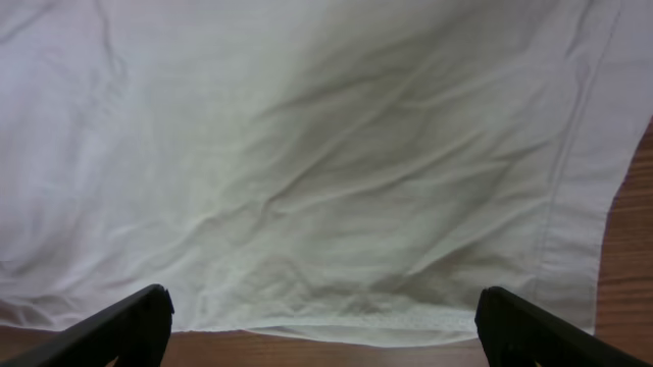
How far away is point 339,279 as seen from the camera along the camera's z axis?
239 mm

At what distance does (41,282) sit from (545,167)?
0.41m

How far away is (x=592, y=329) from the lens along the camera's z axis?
0.21 m

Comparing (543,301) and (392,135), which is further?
(543,301)

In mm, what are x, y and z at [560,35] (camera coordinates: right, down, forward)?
(105, -65, 146)

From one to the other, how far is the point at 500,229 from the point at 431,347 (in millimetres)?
115

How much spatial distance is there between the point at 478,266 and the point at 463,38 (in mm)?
138

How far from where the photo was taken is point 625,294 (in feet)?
0.65

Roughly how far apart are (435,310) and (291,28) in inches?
8.10

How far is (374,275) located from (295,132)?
0.375ft

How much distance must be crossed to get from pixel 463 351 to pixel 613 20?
0.732ft

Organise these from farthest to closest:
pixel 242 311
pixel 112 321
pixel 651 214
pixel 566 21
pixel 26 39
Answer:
pixel 242 311 → pixel 26 39 → pixel 651 214 → pixel 566 21 → pixel 112 321

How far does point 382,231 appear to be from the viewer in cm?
21.3

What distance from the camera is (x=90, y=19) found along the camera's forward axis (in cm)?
18.6

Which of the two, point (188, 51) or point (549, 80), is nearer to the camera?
point (549, 80)

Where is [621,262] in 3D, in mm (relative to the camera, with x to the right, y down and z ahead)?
(172, 46, 189)

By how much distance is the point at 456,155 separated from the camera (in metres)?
0.18

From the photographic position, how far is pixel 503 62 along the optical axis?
0.509 feet

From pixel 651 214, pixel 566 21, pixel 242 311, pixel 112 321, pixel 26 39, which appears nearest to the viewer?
pixel 112 321

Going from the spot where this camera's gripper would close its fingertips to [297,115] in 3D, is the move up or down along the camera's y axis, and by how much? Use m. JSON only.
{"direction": "up", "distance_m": 0.072}

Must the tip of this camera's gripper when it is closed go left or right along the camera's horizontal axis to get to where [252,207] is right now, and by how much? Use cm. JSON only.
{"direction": "left", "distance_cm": 4.8}

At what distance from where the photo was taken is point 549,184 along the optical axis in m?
0.18

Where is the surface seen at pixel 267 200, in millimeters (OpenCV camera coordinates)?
(-37, 12, 219)

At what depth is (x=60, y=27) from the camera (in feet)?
0.63

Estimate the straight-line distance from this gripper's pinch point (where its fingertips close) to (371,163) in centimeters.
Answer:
11.1

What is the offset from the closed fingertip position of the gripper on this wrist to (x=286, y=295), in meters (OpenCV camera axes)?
(-0.029, 0.053, 0.162)
